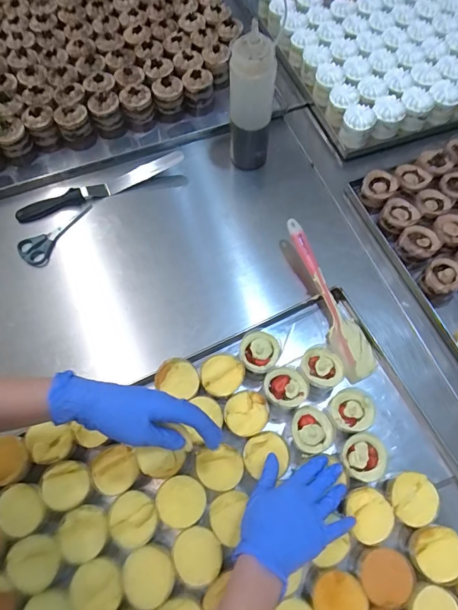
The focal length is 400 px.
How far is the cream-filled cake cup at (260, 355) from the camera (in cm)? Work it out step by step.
Edges: (260, 330), (260, 375)
Actual size across the line of sight: about 6.5 cm
Size in the image = 375 - 330 = 45 px
Depth = focal length * actual size / size in the image = 400 * 6.5 / 45 = 57.8 cm
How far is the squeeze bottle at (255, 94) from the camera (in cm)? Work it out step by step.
Edges: (253, 19), (252, 170)
Actual size across the line of sight: about 24.6 cm
Size in the image = sqrt((253 - 252)^2 + (170 - 19)^2) = 151 px
Depth = focal length * actual size / size in the image = 400 * 24.6 / 151 = 65.2 cm
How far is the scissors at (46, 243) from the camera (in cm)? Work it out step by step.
Edges: (17, 247), (92, 206)
Actual size across the line of sight: about 15.0 cm
Size in the image = sqrt((92 - 17)^2 + (247 - 206)^2) = 85 px
Depth = focal length * actual size / size in the image = 400 * 15.0 / 85 = 70.6 cm
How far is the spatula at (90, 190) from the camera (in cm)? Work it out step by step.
Edges: (15, 218), (183, 158)
Actual size across the line of sight: about 32.7 cm
Size in the image = sqrt((183 - 15)^2 + (218 - 158)^2) = 178 px
Depth = focal length * actual size / size in the image = 400 * 32.7 / 178 = 73.5 cm
